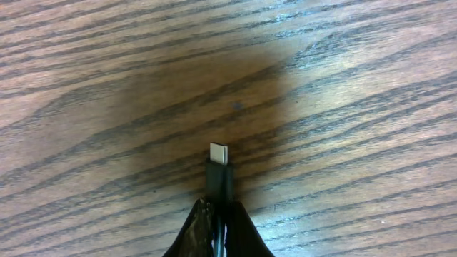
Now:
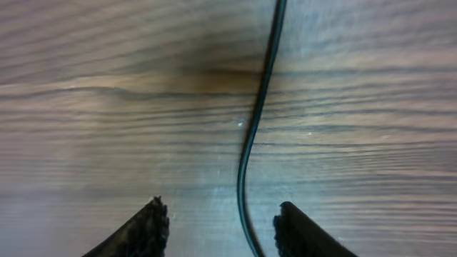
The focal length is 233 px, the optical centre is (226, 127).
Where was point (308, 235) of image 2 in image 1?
on the gripper
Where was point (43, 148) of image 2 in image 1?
out of view
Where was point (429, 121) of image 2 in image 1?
out of view
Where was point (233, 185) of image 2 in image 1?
out of view
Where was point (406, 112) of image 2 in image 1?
out of view
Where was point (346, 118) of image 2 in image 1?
out of view
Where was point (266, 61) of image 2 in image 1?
out of view
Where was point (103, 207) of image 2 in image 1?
out of view
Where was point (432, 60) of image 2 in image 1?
out of view
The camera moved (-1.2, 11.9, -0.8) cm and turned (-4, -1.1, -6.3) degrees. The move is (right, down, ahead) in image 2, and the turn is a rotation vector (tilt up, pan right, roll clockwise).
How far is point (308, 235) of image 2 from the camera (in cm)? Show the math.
Same point in image 1: it moves with the camera, so can't triangulate
Depth by eye ~ 6.5 cm
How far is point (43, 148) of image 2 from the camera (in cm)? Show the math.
Same point in image 1: out of view, so can't triangulate
Depth by eye ~ 15.4 cm
